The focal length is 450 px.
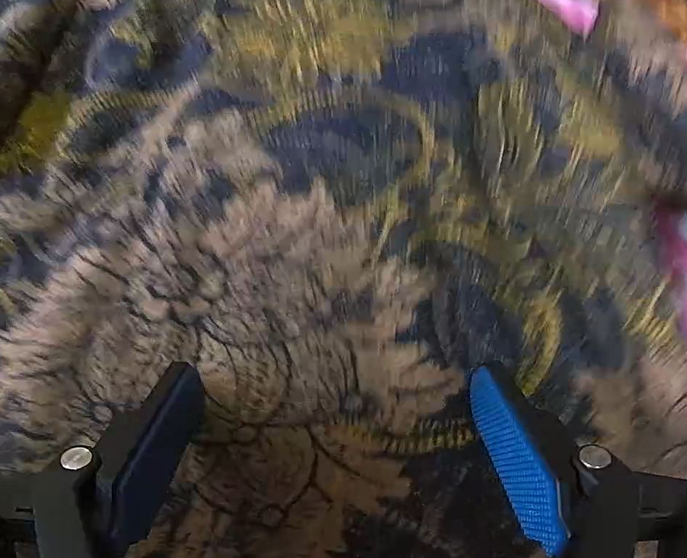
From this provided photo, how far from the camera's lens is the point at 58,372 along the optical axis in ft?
0.372

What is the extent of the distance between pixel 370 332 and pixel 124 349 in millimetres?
75

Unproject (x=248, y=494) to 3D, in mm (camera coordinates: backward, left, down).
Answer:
(-103, 24, 55)

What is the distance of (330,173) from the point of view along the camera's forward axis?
16.2 cm

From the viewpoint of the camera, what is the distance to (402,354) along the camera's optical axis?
12.8 cm

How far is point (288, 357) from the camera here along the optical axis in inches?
4.95

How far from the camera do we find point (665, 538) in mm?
57

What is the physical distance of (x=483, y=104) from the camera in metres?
0.177

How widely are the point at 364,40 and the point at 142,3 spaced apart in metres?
0.140

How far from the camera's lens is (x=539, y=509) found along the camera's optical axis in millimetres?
69

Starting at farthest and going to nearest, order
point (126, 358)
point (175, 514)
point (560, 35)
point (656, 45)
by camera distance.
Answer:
point (560, 35) > point (656, 45) > point (126, 358) > point (175, 514)

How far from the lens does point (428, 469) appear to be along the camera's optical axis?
0.110 metres

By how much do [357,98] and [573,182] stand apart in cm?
9.7

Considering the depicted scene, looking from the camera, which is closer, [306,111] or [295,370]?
[295,370]

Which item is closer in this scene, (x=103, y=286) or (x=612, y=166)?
(x=103, y=286)

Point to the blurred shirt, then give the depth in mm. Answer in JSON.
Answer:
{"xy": [301, 200], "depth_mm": 156}

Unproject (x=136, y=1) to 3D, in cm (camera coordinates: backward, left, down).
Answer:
(-20.9, 12.6, -16.6)

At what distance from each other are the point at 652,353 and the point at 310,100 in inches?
6.68
